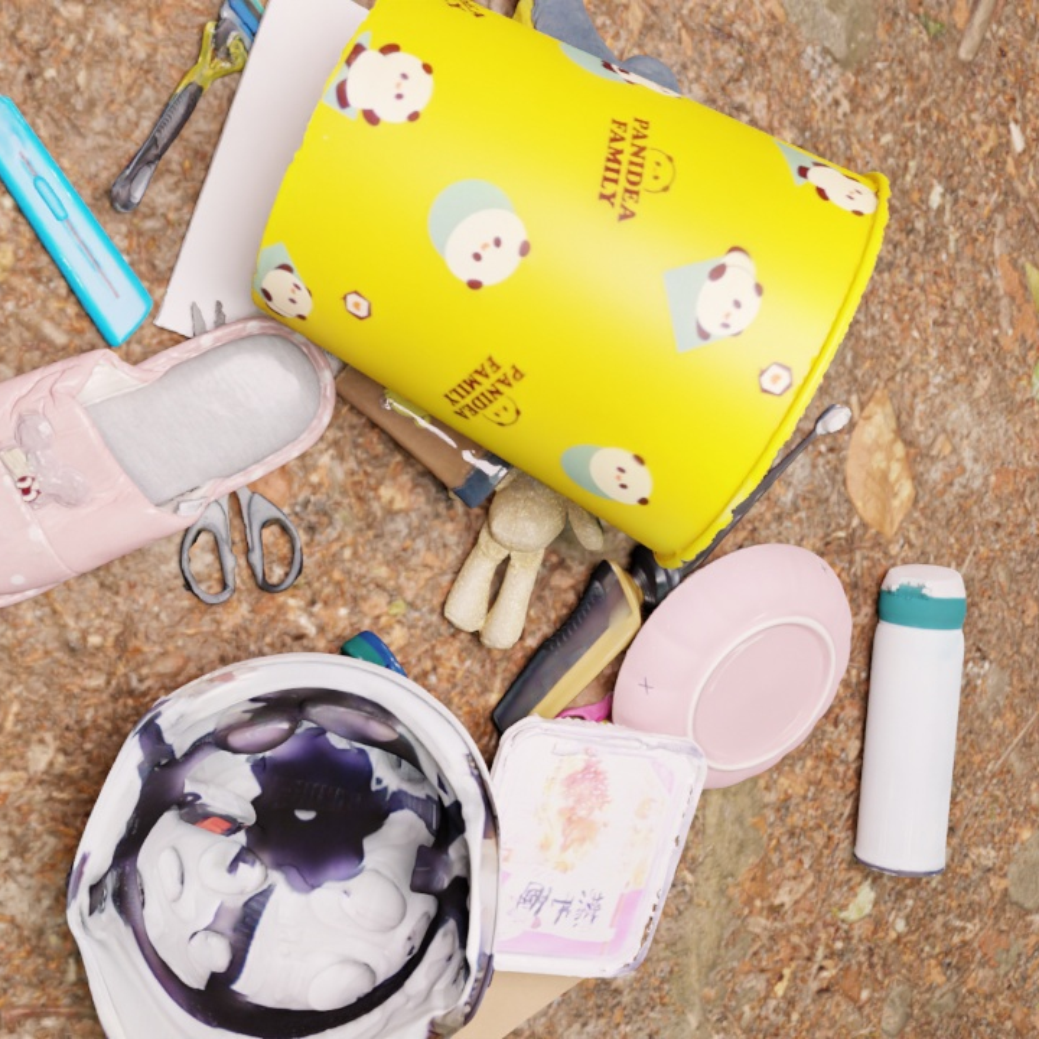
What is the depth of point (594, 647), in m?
0.836
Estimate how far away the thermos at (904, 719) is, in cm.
98.4
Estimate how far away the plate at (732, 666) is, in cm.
89.2
